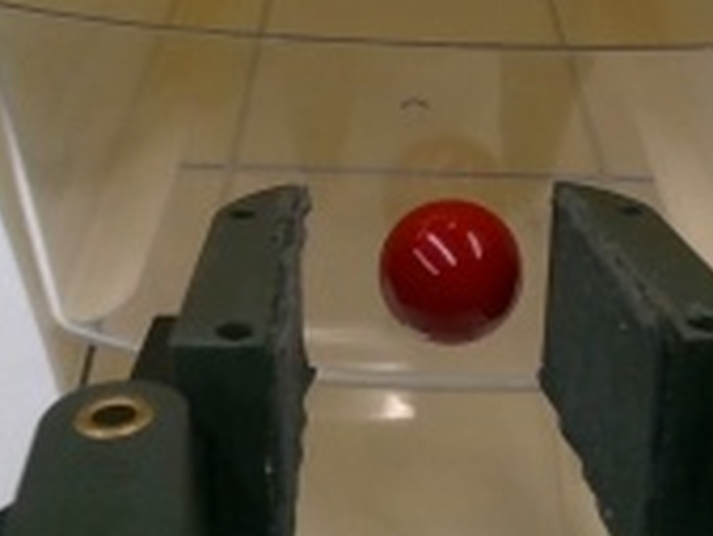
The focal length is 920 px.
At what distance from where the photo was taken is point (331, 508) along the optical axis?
0.733 ft

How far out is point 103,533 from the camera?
5.9cm

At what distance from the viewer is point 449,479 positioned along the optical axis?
0.229 metres

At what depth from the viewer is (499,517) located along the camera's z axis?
222 mm

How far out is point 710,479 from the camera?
77 mm

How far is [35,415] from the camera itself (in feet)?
0.872
